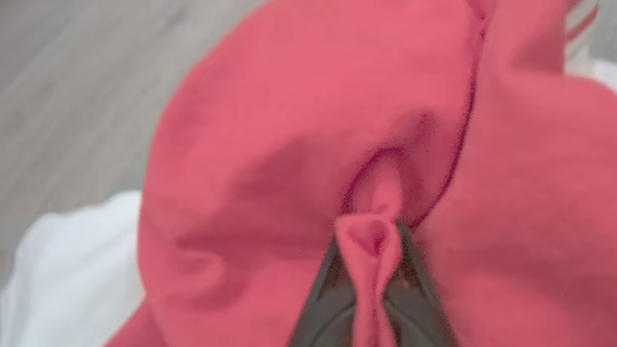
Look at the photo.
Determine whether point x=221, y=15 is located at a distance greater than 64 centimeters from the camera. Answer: Yes
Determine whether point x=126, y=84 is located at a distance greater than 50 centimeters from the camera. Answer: Yes
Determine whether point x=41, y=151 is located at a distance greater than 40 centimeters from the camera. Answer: Yes
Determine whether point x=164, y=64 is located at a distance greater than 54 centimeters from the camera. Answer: Yes
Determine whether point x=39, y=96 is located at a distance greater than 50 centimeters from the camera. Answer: Yes
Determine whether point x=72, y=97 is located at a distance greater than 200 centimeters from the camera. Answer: No
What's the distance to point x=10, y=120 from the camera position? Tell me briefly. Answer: Looking through the camera, point x=10, y=120 is about 88.1 centimeters away.
